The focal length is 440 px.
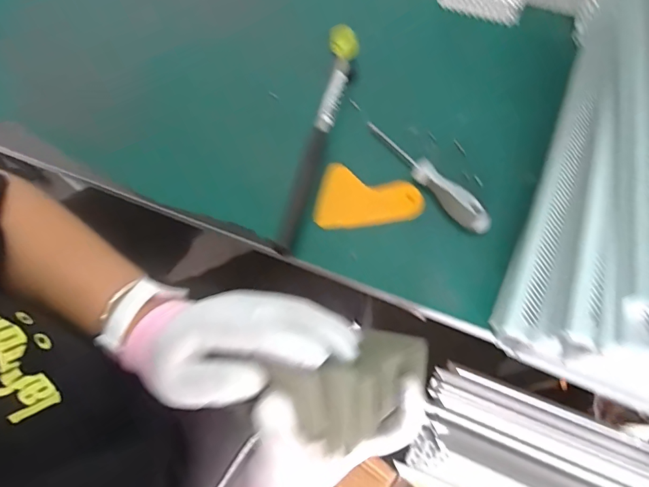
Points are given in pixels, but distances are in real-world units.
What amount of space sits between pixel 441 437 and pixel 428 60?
55.6cm

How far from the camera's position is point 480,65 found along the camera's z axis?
69.9 centimetres

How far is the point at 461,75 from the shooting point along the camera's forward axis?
0.717 m

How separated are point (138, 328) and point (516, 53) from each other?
653 millimetres

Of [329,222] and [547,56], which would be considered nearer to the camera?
[329,222]

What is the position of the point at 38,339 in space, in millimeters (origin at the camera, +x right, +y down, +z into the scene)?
(-172, 58, 267)

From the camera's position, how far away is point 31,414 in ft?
0.791

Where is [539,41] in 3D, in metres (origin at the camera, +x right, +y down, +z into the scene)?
(0.316, -0.298, 0.655)

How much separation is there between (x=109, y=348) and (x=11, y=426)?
0.311ft

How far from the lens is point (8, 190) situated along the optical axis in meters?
0.344

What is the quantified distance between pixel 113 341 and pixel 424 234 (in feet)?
1.010

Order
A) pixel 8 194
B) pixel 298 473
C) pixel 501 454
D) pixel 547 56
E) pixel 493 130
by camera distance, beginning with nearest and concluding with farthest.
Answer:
1. pixel 298 473
2. pixel 8 194
3. pixel 501 454
4. pixel 547 56
5. pixel 493 130

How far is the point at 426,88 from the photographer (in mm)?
741

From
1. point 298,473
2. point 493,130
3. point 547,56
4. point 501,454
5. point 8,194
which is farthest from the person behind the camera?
point 493,130

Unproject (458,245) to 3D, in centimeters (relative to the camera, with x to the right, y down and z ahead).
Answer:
(14.0, 0.2, 46.4)

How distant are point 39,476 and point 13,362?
6.3 cm

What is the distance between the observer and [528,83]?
0.688m

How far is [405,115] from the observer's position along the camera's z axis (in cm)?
76.7

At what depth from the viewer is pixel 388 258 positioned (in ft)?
1.536

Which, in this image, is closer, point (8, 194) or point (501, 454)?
point (8, 194)

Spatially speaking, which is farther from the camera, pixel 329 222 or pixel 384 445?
pixel 329 222

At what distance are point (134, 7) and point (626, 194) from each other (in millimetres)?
762

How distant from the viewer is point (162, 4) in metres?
0.728
